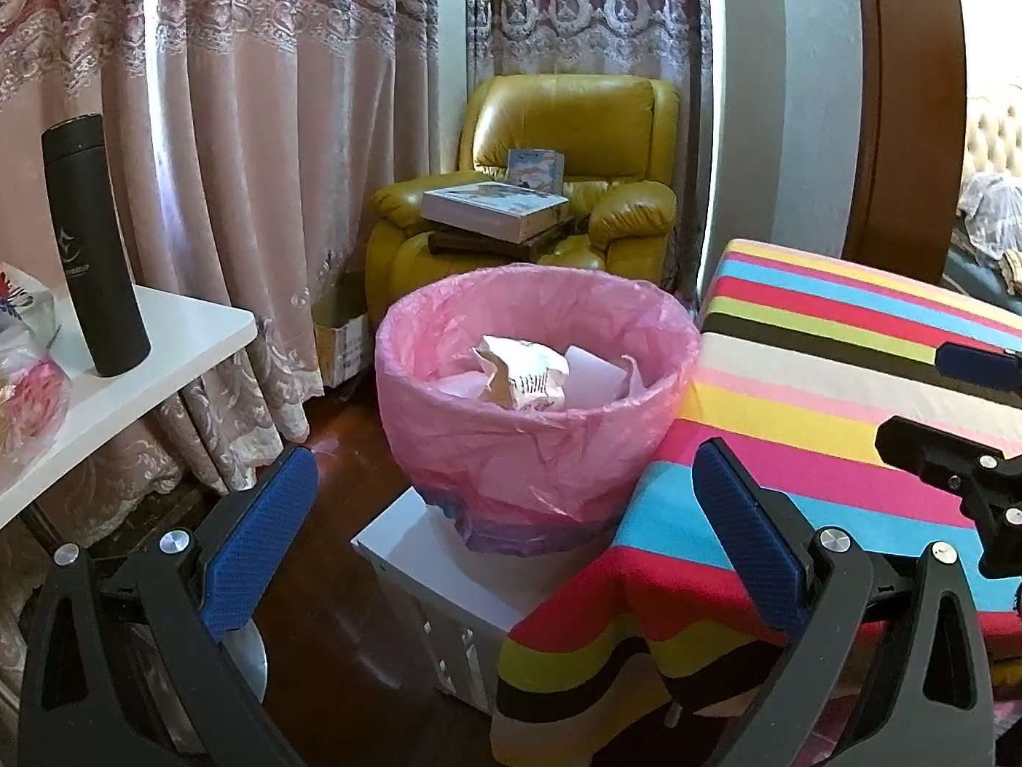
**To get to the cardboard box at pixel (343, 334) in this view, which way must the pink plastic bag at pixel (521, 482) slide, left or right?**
Left

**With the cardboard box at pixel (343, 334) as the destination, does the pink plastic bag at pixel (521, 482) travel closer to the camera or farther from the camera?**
Farther

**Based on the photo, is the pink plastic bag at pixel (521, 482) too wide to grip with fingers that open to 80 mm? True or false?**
True

